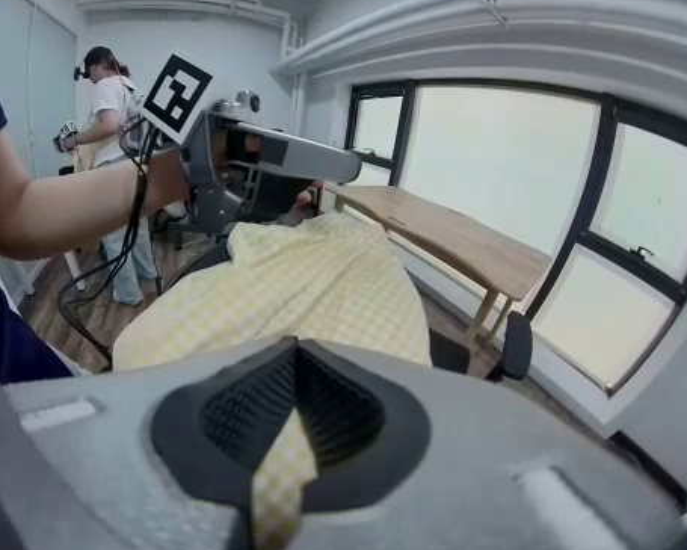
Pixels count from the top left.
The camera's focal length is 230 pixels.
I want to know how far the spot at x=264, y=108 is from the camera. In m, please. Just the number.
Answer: 2.9
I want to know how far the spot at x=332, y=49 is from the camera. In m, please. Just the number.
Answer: 1.6
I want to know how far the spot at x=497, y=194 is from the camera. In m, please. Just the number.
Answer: 1.8
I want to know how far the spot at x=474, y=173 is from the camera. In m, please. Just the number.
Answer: 1.9
